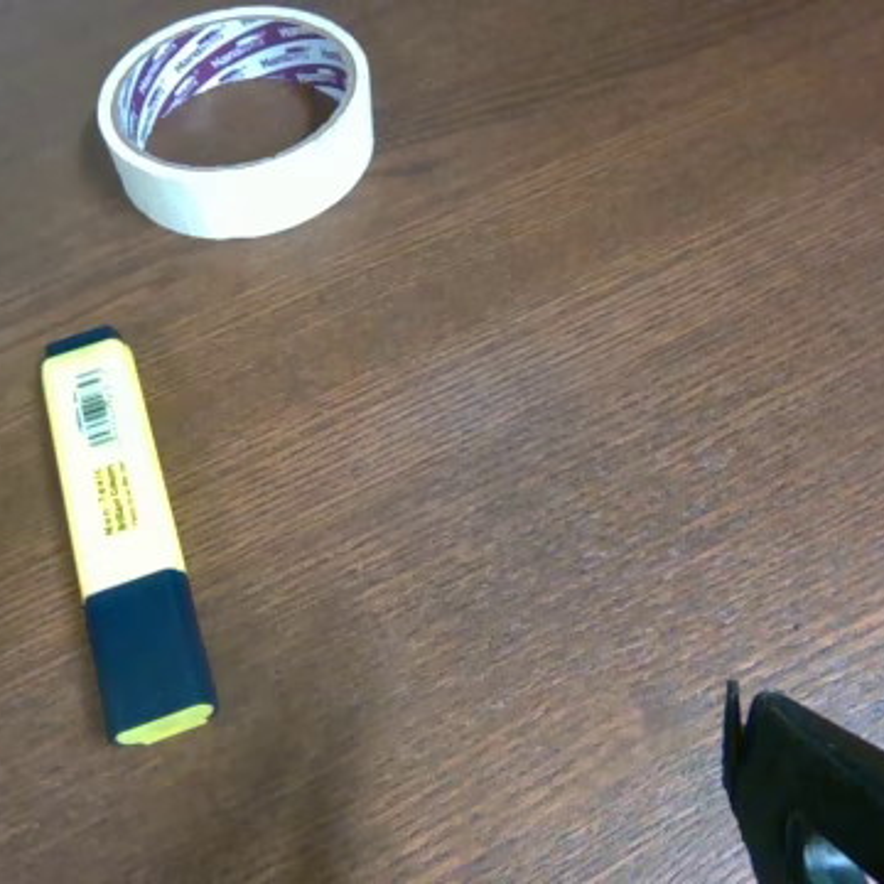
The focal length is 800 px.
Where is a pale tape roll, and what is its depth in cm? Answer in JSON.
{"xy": [241, 45], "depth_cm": 29.0}
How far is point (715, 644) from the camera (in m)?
0.182
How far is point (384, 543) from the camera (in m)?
0.202
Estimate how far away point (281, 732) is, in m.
0.180
